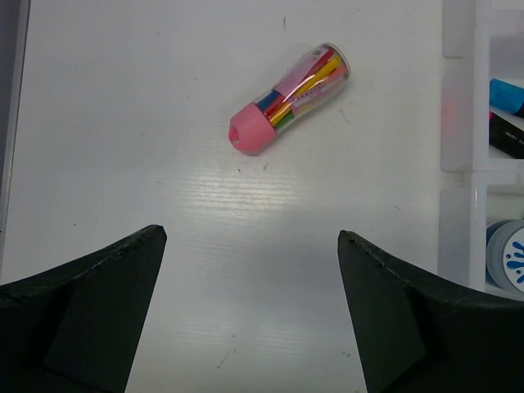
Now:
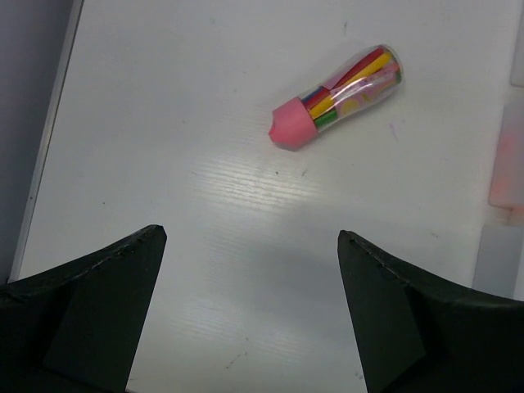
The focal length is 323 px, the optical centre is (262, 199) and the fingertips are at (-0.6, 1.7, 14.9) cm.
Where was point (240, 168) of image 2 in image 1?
[203, 171]
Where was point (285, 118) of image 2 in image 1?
[243, 123]
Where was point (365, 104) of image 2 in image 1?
[318, 102]
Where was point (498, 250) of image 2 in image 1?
[454, 211]
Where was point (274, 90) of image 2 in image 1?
[230, 98]
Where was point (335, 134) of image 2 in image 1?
[292, 131]
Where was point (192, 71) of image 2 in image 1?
[147, 86]
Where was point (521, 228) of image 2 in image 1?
[471, 187]
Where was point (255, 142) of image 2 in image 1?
[215, 144]
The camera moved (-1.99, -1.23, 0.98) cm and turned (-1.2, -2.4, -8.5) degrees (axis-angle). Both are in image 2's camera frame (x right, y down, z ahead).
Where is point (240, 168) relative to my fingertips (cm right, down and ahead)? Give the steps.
Match in image 1: (203, 171)
Lens distortion: small
Corrected for the turn = (203, 171) rotated by (1.2, 2.4, 8.5) degrees = (222, 157)
Shift in x = 222 - 240 = -18 px
Pixels from centre = 222 - 262 = -40 px
Depth = (focal length * move right - pixels from centre * move ahead) / shift = (323 * (-1.99) - (-40) * 0.98) / (-18) = (-642.77 - (-39.2)) / (-18) = -603.57 / (-18) = 33.5 cm
Right of the camera = (x - centre x) * depth / focal length = (240 - 262) * 33.5 / 323 = -2.3 cm
Down from the camera = (y - centre y) * depth / focal length = (168 - 199) * 33.5 / 323 = -3.2 cm
Offset = (right, down, depth) - fingertips = (-2.3, -3.2, 33.5) - (-0.6, 1.7, 14.9) = (-1.7, -4.9, 18.6) cm
Would the fingertips close on that exact spot? no
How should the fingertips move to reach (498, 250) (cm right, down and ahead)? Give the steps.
Match in image 1: (454, 211)
Lens distortion: small
Corrected for the turn = (454, 211) rotated by (1.2, 2.4, 8.5) degrees = (469, 234)
Shift in x = 469 - 498 = -29 px
Pixels from centre = 469 - 262 = 207 px
Depth = (focal length * move right - pixels from centre * move ahead) / shift = (323 * (-1.99) - 207 * 0.98) / (-29) = (-642.77 - 202.86) / (-29) = -845.63 / (-29) = 29.2 cm
Right of the camera ≈ 21.7 cm
Down from the camera ≈ 4.6 cm
Offset = (right, down, depth) - fingertips = (21.7, 4.6, 29.2) - (-0.6, 1.7, 14.9) = (22.3, 2.9, 14.3) cm
Would the fingertips close on that exact spot? no
